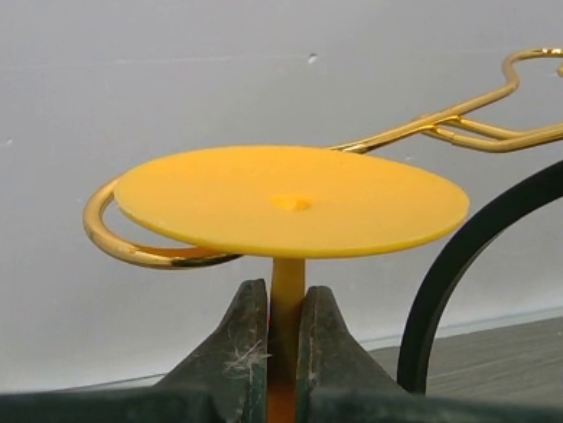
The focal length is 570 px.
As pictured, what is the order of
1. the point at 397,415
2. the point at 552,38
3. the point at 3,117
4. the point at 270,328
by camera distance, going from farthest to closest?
the point at 552,38
the point at 3,117
the point at 270,328
the point at 397,415

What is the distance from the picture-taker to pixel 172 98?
0.360 meters

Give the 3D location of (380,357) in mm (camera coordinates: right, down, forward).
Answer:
(80, 118, 453)

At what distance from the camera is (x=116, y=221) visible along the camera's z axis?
0.389 meters

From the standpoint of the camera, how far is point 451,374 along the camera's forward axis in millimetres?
436

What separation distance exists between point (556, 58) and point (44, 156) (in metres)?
0.365

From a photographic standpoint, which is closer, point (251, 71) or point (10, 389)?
point (251, 71)

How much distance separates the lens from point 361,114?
39.8cm

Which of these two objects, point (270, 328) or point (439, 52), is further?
point (439, 52)

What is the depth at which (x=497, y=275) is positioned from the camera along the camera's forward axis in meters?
0.500

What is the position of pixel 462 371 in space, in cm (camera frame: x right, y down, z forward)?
(14.3, 12.7, 44.0)

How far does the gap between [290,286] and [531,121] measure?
1.253 ft

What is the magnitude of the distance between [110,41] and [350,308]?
0.277 meters

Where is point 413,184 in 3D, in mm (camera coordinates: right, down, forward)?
(30, -6, 129)

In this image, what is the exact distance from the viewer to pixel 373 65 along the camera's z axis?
38.4cm

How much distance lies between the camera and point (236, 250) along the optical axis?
0.096 meters

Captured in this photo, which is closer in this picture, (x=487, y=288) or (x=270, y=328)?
(x=270, y=328)

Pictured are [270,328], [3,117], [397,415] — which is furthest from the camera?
[3,117]

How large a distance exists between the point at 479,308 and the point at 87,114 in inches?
14.60

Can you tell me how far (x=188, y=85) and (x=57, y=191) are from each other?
0.109 meters

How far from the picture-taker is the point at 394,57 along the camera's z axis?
385mm

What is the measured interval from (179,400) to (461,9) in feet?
1.306

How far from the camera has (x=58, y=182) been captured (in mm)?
365
